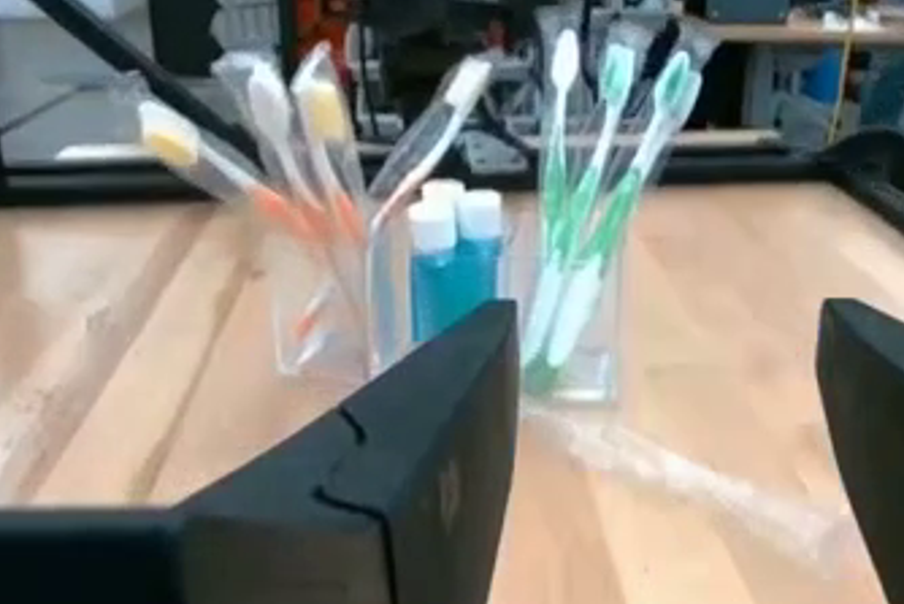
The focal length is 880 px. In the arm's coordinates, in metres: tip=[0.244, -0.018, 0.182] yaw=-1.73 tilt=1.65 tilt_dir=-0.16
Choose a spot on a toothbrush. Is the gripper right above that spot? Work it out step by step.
Toothbrush: at (678, 85)
Where the gripper would land: below the picture
Offset right in the picture ≈ 0.044 m
Offset up in the picture ≈ 0.403 m
Picture right, in the arm's axes = (cos(yaw), sin(yaw)) = (cos(-1.73), sin(-1.73)) = (-0.159, -0.987)
Picture up, in the arm's axes = (-sin(yaw), cos(yaw)) = (0.987, -0.159)
Move = offset right × picture right + offset up × picture up = 0.044 × (-0.159, -0.987) + 0.403 × (0.987, -0.159) = (0.391, -0.108) m
New position = tip + move = (0.244, -0.018) + (0.391, -0.108) = (0.635, -0.126) m
Distance to move = √(0.391² + (-0.108)²) = 0.406 m
Lined up (within 0.02 m)? 0.406 ≥ 0.02, so no
